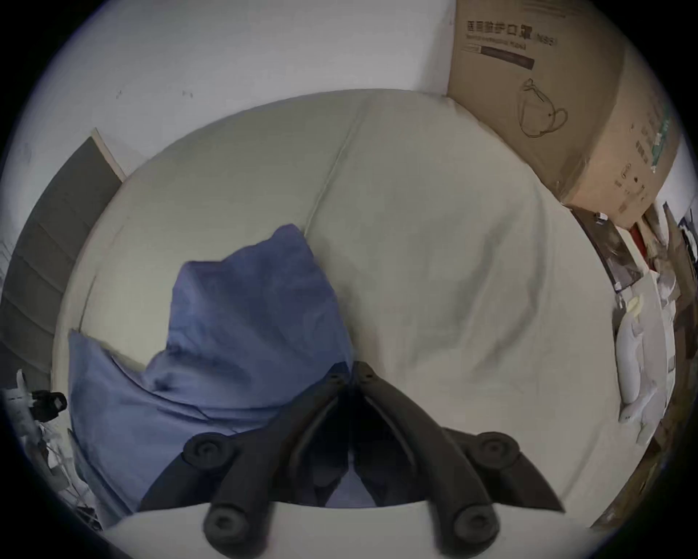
> Report the depth value at the spot at pixel (502, 277).
15.7 cm
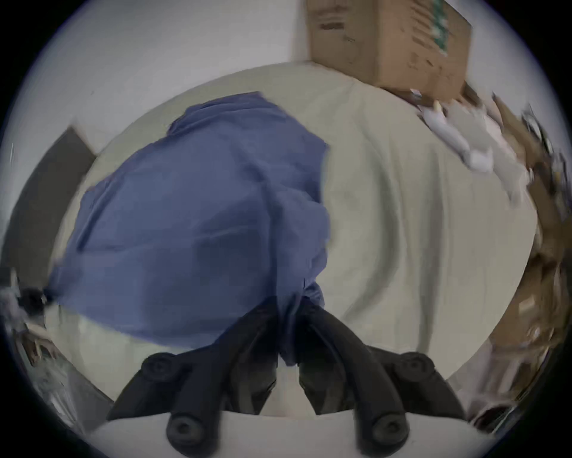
> Report the depth value at the spot at pixel (291, 160).
19.8 cm
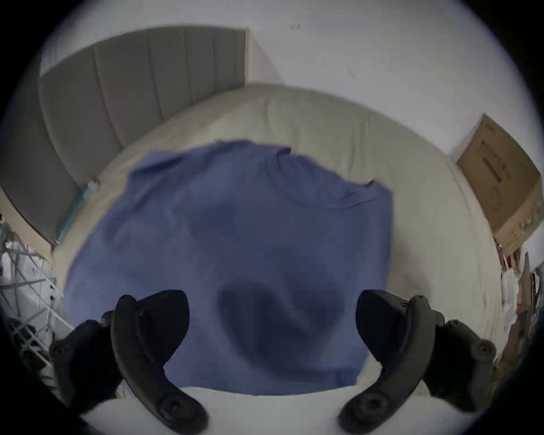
> Report the depth value at the spot at pixel (381, 104).
61.7 cm
